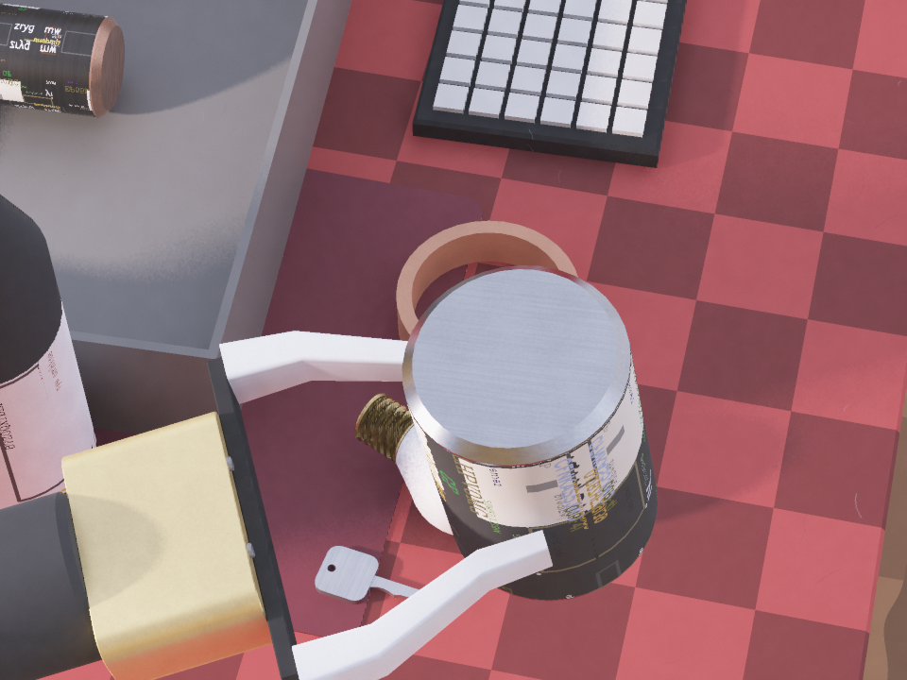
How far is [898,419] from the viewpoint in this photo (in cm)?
121.1

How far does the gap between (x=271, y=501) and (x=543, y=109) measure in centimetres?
26.6

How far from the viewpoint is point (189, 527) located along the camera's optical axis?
2.702 feet

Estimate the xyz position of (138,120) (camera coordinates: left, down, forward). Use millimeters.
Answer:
(167, -117, 1322)

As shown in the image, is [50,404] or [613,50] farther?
[613,50]

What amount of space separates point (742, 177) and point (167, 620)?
1.885 feet

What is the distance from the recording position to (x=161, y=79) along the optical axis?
133.8 centimetres

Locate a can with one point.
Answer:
[535,424]

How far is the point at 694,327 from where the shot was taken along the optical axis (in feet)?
4.081

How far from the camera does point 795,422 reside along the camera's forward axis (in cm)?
121.0

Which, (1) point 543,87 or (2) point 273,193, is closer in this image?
(2) point 273,193

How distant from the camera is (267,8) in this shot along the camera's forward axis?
136.7 cm

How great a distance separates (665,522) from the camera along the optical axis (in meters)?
1.179

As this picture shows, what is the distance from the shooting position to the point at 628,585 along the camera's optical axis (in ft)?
3.806

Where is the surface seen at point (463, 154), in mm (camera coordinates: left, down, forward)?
(-5, -98, 1310)

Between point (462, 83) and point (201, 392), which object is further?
point (462, 83)

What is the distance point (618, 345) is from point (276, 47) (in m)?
0.600

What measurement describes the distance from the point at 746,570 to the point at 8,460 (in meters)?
0.344
